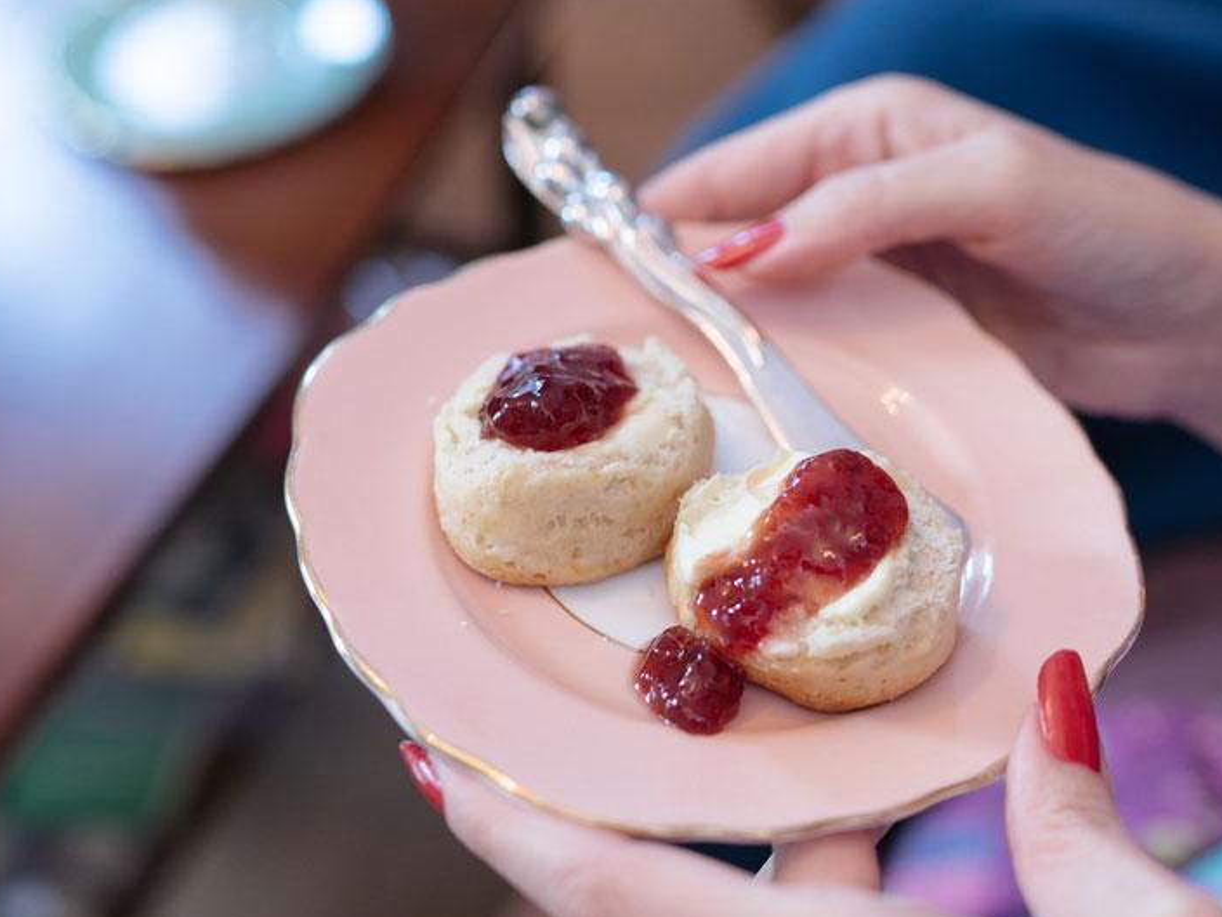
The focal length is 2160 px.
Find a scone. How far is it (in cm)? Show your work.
Position in the image: (820, 575)
Endpoints: (674, 534), (955, 615)
Size in pixels = √((955 − 674)² + (615 − 534)²) = 292 px
Physical size ≈ 6.2 cm
Distance = focal length × physical size ÷ size in pixels = 2160 × 6.2 ÷ 292 = 45.9 cm
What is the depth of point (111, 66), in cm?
80.3
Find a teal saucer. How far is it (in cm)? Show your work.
Position in the image: (219, 73)
Endpoints: (73, 99), (391, 40)
Size in pixels = √((391 − 73)² + (99 − 40)²) = 323 px
Physical size ≈ 11.9 cm
Distance = focal length × physical size ÷ size in pixels = 2160 × 11.9 ÷ 323 = 79.6 cm
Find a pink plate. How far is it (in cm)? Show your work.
Position in the image: (575, 672)
Endpoints: (301, 534), (1137, 579)
Size in pixels = √((1137 − 301)² + (579 − 534)²) = 837 px
Physical size ≈ 18.2 cm
Distance = focal length × physical size ÷ size in pixels = 2160 × 18.2 ÷ 837 = 47.0 cm
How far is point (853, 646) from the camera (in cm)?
44.5
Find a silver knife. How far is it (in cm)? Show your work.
Position in the image: (663, 270)
Endpoints: (509, 103), (967, 537)
Size in pixels = √((967 − 509)² + (537 − 103)²) = 631 px
Physical size ≈ 15.3 cm
Distance = focal length × physical size ÷ size in pixels = 2160 × 15.3 ÷ 631 = 52.4 cm
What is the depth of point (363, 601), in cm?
45.9
